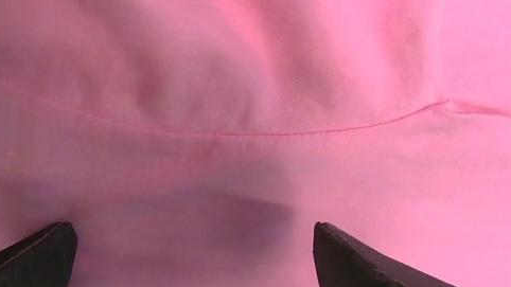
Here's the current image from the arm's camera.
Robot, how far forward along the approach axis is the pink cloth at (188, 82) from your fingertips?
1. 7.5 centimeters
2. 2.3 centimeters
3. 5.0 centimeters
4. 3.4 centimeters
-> 4
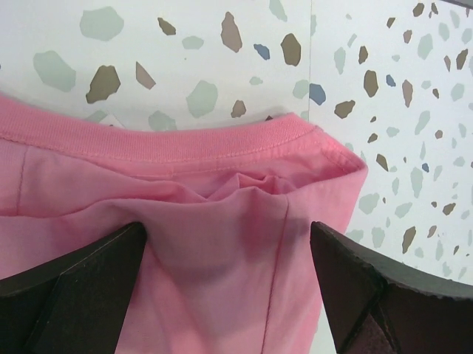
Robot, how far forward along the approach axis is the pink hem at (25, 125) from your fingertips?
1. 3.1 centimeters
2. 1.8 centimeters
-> 2
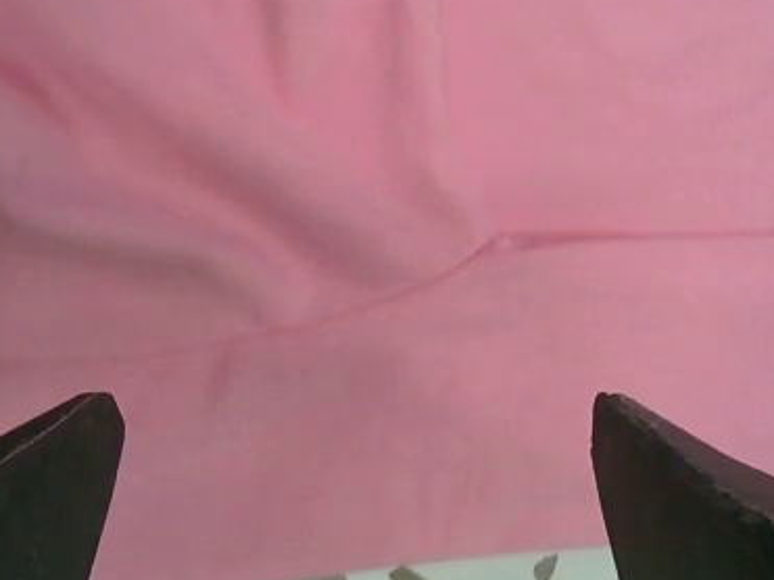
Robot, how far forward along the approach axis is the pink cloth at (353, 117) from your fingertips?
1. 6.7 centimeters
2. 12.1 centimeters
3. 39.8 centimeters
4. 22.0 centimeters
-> 2
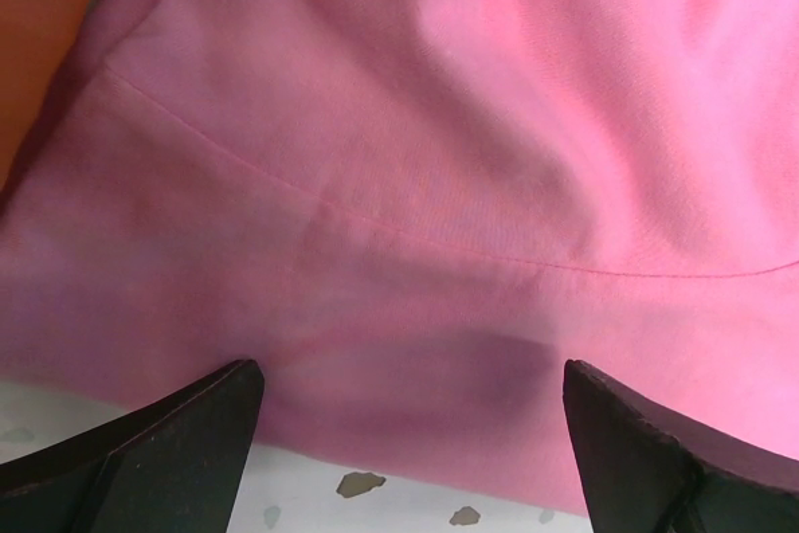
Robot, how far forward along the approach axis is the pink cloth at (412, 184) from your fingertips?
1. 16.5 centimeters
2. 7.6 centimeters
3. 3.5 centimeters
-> 3
